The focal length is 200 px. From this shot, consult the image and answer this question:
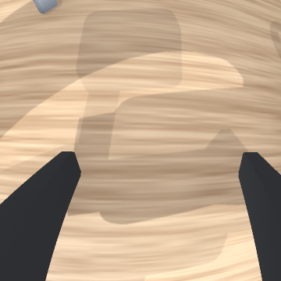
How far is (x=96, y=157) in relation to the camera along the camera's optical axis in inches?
4.47

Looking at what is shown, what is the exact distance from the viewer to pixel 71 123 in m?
0.114

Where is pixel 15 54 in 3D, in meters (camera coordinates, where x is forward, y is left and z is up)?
(0.114, 0.088, 0.057)

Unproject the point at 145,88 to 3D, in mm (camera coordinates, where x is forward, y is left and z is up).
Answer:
(119, -3, 31)

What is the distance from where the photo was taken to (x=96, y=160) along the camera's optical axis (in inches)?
4.47

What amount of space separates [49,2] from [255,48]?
155mm

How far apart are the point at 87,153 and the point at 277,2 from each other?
0.734ft

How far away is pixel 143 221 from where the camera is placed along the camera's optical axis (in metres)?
0.113

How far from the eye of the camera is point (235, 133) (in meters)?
0.122

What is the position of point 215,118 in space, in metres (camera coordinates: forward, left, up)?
(0.121, -0.047, 0.014)

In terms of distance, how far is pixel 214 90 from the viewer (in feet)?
0.404

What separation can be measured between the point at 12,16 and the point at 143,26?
104 mm

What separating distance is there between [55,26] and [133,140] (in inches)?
3.78

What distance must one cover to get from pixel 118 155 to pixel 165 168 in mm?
28

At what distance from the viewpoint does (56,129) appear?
11.3 cm

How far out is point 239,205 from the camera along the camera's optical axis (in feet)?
0.388

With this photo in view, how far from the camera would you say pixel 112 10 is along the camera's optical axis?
0.400 ft
